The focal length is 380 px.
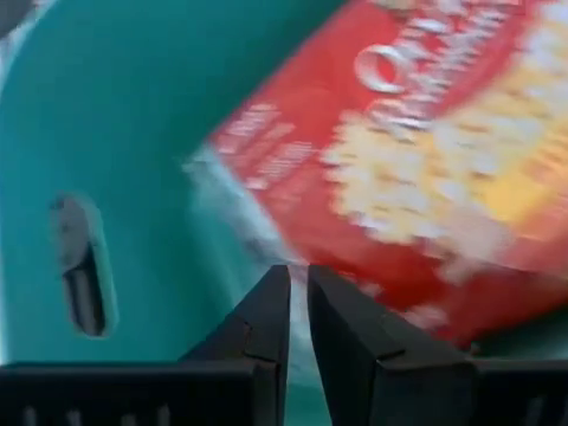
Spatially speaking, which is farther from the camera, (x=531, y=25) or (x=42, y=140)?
(x=42, y=140)

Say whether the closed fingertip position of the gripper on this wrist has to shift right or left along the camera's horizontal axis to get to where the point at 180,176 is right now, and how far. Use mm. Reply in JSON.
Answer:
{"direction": "left", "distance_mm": 55}

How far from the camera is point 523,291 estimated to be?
0.10 m

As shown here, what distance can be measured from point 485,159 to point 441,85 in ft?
0.08

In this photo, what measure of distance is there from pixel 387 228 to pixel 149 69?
0.12 meters

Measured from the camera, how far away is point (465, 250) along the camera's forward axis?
0.10m

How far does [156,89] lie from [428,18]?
0.11m

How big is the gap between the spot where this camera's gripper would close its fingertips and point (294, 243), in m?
0.01

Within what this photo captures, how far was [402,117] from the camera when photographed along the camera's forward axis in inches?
4.52

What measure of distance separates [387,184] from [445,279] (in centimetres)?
3.1

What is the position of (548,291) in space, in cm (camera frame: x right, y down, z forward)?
(6.7, 2.0, 9.9)

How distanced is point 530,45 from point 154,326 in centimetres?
15.1

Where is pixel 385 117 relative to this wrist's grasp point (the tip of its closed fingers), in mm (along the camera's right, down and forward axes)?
(25, -49, 7)

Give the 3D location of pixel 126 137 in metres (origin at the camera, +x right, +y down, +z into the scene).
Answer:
(-0.070, -0.033, 0.166)

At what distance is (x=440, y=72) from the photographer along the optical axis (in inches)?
4.45

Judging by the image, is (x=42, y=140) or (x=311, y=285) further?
(x=42, y=140)

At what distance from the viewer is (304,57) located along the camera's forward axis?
5.21 inches

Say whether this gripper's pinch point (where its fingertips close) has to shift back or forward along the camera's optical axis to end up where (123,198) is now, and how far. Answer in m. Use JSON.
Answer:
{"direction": "forward", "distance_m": 0.053}

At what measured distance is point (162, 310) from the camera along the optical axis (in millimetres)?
149

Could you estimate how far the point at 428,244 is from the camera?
0.10 metres

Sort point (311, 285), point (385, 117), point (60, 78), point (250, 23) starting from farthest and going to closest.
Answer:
point (250, 23) > point (60, 78) > point (385, 117) > point (311, 285)

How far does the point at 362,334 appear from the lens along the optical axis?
2.57 inches

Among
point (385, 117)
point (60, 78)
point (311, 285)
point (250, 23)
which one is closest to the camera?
point (311, 285)

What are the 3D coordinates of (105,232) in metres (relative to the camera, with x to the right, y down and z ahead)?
(-0.072, 0.008, 0.151)

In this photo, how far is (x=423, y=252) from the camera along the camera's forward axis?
0.347 feet

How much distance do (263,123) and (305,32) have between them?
7.1cm

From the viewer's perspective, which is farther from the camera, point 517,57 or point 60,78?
point 60,78
